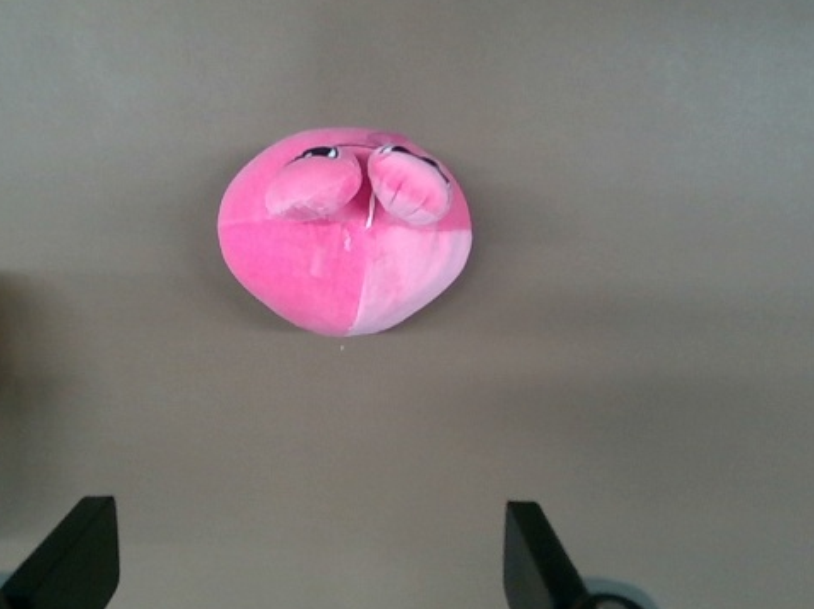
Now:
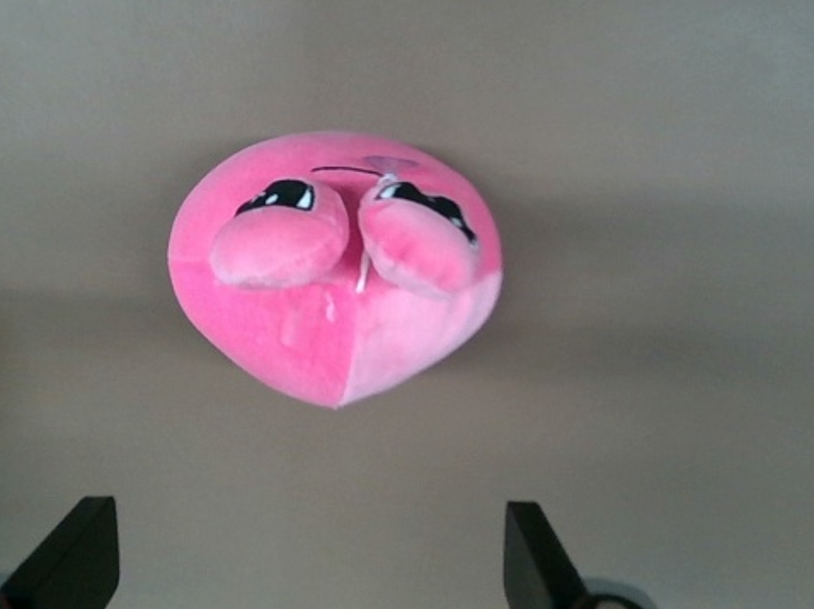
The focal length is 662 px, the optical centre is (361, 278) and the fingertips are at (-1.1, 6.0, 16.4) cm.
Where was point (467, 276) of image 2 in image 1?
[445, 202]
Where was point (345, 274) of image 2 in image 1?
[358, 214]
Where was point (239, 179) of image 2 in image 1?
[276, 157]
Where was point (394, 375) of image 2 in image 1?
[394, 301]
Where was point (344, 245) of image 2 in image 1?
[359, 186]
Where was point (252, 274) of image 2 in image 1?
[299, 199]
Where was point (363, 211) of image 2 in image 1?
[371, 162]
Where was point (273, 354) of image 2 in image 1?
[303, 285]
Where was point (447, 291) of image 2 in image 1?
[431, 214]
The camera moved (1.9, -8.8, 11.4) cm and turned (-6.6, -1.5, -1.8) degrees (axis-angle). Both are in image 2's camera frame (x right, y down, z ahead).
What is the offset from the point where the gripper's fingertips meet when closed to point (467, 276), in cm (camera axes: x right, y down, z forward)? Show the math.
Same point in image 1: (445, 202)
Lens distortion: small
With the camera's turn undone = (445, 202) rotated by (6.6, 1.5, 1.8) degrees = (468, 126)
Shift in y = 126 − 276 = -150 px
Pixels from centre = 126 − 278 = -152 px
Depth = (focal length × move down − pixels from centre × move ahead) / shift = (662 × (-8.8) − (-152) × 11.4) / (-150) = (-5825.6 − (-1732.8)) / (-150) = -4092.8 / (-150) = 27.3 cm
Right of the camera = (x − centre x) × depth / focal length = (467 − 361) × 27.3 / 662 = 4.4 cm
Down from the camera = (y − centre y) × depth / focal length = (276 − 278) × 27.3 / 662 = -0.1 cm
From the fingertips = (right, down, depth) − fingertips = (4.4, -0.1, 27.3) − (-1.1, 6.0, 16.4) = (5.5, -6.1, 10.9) cm
Would the fingertips close on that exact spot? no
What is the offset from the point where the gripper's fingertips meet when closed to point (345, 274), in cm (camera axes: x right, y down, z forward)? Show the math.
Same point in image 1: (358, 214)
Lens distortion: small
With the camera's turn undone = (358, 214) rotated by (6.6, 1.5, 1.8) degrees = (379, 136)
Shift in y = 136 − 274 = -138 px
Pixels from centre = 136 − 278 = -142 px
Depth = (focal length × move down − pixels from centre × move ahead) / shift = (662 × (-8.8) − (-142) × 11.4) / (-138) = (-5825.6 − (-1618.8)) / (-138) = -4206.8 / (-138) = 30.5 cm
Right of the camera = (x − centre x) × depth / focal length = (345 − 361) × 30.5 / 662 = -0.7 cm
Down from the camera = (y − centre y) × depth / focal length = (274 − 278) × 30.5 / 662 = -0.2 cm
From the fingertips = (right, down, depth) − fingertips = (-0.7, -0.2, 30.5) − (-1.1, 6.0, 16.4) = (0.4, -6.2, 14.1) cm
Would the fingertips close on that exact spot? no
